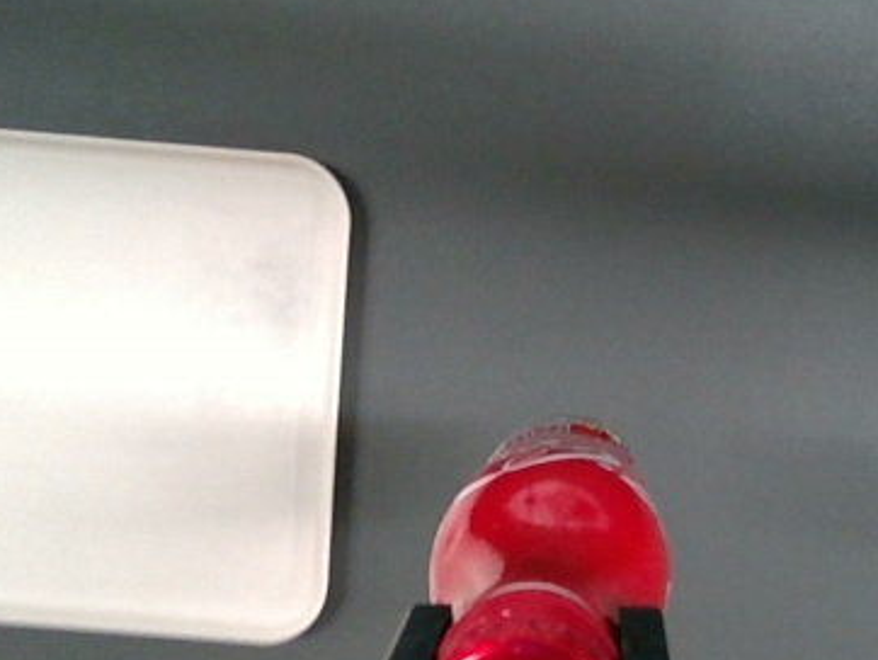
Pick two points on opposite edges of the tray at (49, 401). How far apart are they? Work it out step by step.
True span ≈ 26.9 cm
Edges: (41, 626), (77, 140)
Span in pixels = √((77 - 41)² + (626 - 140)²) = 487 px
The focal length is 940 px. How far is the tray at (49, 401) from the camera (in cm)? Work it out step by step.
Distance = focal length × true span / span in pixels = 940 × 26.9 / 487 = 51.9 cm
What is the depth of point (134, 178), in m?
0.495
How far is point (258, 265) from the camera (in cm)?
50.2
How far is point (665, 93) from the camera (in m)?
0.500
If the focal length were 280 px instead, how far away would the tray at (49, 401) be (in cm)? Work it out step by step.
Distance = focal length × true span / span in pixels = 280 × 26.9 / 487 = 15.5 cm
